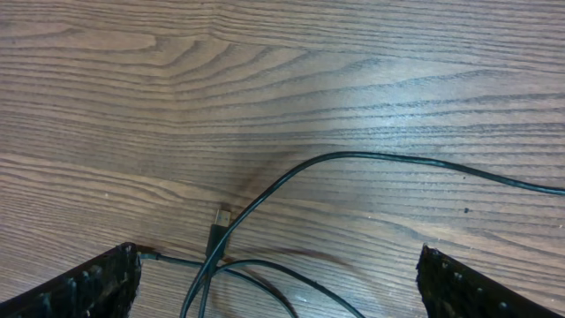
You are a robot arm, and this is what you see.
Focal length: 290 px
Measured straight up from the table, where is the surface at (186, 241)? ~0.0 inches
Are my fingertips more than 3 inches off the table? Yes
